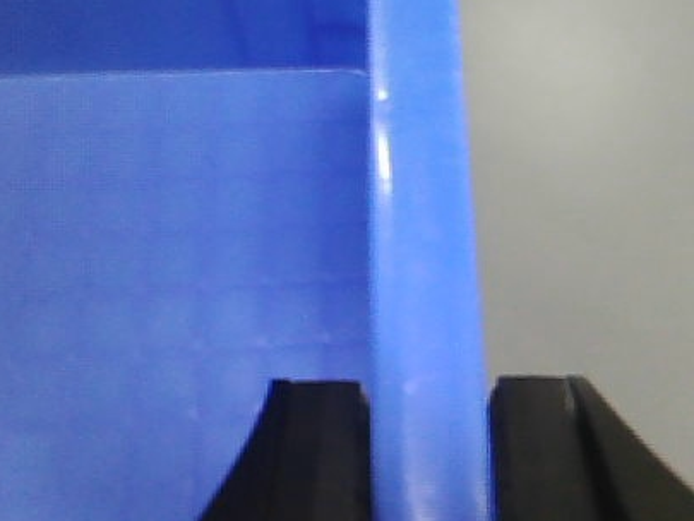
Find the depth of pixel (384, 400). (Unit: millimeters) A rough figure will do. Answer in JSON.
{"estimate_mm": 116}
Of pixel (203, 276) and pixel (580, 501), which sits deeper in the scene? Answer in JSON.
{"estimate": "pixel (203, 276)"}
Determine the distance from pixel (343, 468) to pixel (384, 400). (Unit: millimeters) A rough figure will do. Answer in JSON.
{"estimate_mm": 16}
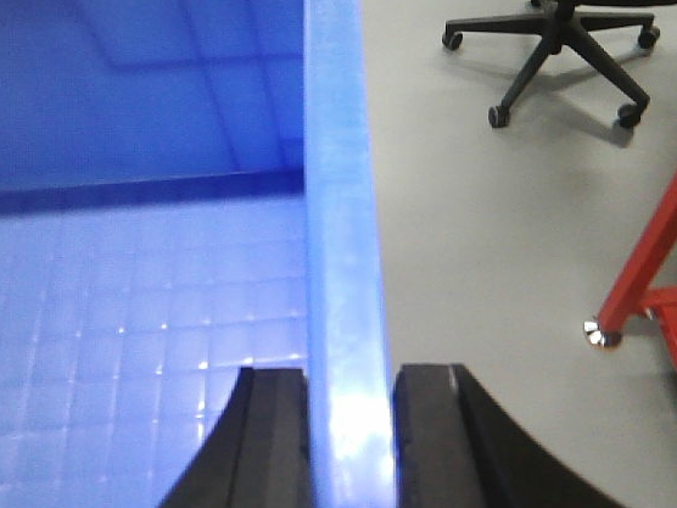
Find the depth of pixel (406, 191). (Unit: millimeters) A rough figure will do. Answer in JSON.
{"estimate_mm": 1612}
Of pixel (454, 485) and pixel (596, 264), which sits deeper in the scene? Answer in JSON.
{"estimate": "pixel (596, 264)"}
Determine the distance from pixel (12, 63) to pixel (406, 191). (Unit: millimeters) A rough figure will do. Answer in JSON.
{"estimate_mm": 1396}
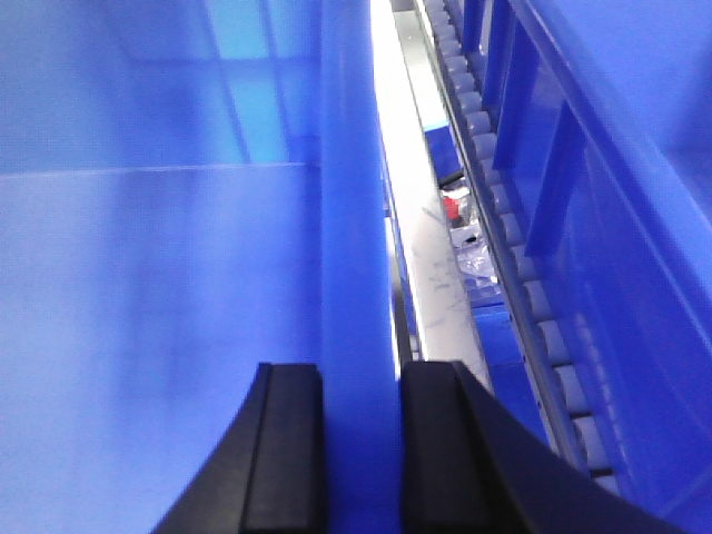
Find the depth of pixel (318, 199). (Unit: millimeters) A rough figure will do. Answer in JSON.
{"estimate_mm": 333}
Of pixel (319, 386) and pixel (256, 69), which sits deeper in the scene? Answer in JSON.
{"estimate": "pixel (256, 69)"}
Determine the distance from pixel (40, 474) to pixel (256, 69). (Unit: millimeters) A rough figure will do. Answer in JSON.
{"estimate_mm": 216}
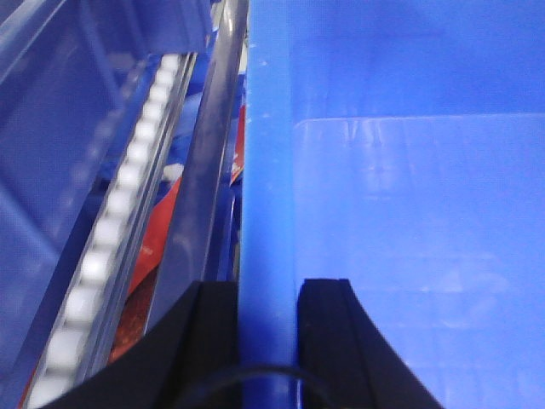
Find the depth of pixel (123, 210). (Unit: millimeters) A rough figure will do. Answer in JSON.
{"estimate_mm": 423}
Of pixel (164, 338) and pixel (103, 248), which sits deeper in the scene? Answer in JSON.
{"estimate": "pixel (103, 248)"}
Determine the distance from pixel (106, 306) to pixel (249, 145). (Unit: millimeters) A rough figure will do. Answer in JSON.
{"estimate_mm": 255}
